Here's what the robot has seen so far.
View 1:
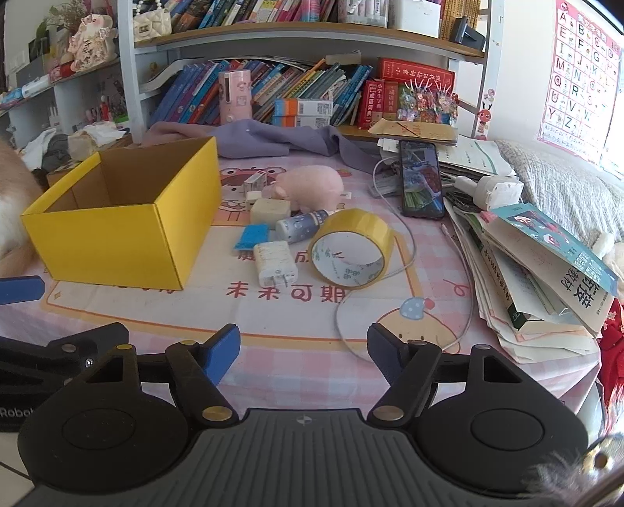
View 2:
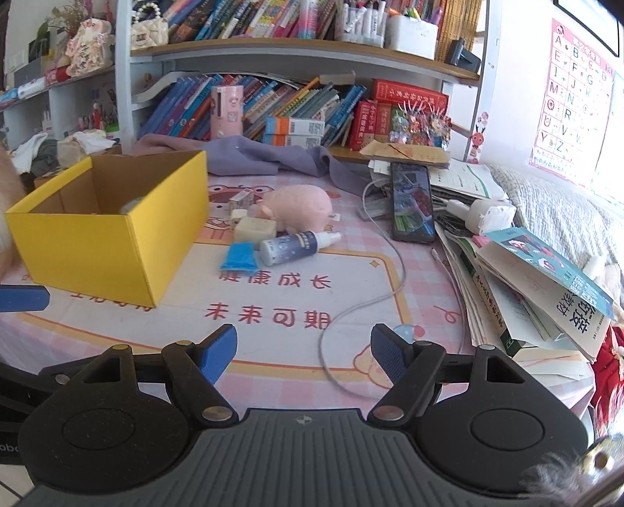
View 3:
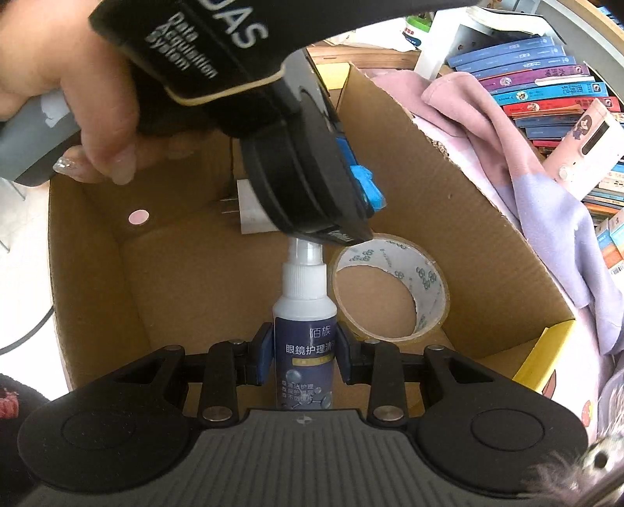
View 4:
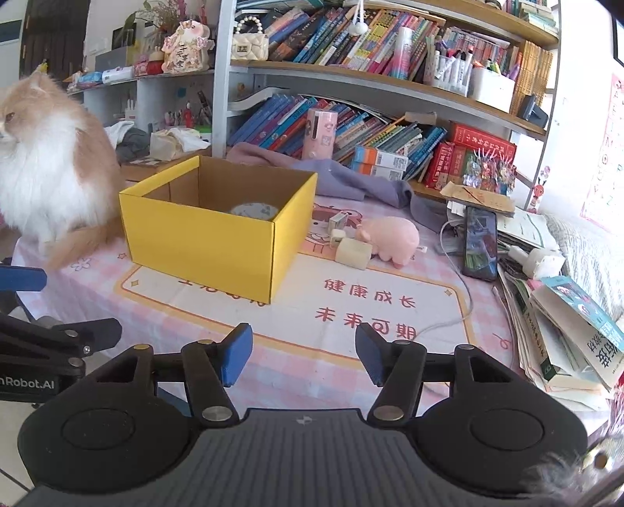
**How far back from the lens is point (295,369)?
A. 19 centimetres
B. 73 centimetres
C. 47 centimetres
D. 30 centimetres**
D

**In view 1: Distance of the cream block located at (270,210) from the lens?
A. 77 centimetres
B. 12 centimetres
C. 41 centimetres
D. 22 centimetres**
C

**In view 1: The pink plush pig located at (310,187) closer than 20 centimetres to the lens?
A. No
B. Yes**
A

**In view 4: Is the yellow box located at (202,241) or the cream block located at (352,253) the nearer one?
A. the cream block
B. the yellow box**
B

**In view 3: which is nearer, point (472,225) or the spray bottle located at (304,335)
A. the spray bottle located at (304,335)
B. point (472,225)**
A

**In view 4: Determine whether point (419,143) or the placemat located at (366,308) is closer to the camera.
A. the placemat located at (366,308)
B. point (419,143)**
A

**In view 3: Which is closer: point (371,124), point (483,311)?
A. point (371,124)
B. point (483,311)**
B

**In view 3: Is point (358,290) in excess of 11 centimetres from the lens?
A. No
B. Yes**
B

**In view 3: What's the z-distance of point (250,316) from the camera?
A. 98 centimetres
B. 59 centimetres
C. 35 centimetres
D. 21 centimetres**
D

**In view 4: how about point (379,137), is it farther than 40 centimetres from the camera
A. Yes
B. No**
A

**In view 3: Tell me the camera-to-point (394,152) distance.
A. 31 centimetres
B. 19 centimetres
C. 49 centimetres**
B

